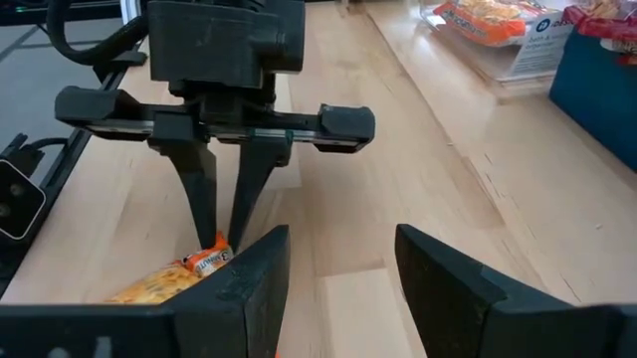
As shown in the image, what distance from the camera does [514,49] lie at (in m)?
0.349

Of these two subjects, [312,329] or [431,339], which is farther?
[312,329]

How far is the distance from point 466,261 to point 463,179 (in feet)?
0.627

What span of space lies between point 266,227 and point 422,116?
184 mm

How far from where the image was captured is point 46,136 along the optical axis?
298mm

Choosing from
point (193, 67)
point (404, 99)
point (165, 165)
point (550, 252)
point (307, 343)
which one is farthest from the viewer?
point (404, 99)

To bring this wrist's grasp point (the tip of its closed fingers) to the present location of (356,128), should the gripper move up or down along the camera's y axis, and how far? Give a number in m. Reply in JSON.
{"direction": "up", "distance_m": 0.048}

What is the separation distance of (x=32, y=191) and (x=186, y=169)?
132 millimetres

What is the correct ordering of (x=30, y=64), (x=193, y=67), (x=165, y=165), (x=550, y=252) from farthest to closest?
(x=30, y=64), (x=165, y=165), (x=550, y=252), (x=193, y=67)

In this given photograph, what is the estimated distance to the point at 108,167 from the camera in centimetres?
26.7

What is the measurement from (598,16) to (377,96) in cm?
18.5

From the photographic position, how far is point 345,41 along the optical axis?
0.422m

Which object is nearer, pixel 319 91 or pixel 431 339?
pixel 431 339

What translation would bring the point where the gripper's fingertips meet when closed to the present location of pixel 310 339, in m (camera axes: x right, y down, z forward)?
(-0.015, 0.067, 0.063)

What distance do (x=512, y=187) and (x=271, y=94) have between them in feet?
0.632

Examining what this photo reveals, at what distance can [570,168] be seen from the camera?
258mm

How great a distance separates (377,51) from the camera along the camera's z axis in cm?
40.1

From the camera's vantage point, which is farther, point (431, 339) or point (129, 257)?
point (129, 257)

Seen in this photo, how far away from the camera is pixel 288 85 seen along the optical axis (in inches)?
13.76

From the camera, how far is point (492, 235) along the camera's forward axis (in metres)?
0.216

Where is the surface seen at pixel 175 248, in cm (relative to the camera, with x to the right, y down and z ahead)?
(-9.4, 4.5, 21.3)

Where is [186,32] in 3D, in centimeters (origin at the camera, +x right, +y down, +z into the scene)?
(-5.4, -6.0, 13.1)

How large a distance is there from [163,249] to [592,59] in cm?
36.8

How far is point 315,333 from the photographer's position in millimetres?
174

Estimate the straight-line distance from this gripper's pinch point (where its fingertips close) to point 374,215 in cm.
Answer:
12.4

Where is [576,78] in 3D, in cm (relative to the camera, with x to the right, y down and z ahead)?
(23.4, -9.2, 28.9)

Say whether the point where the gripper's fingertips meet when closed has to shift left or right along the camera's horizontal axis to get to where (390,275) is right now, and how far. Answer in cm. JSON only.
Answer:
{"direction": "right", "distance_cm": 3.4}
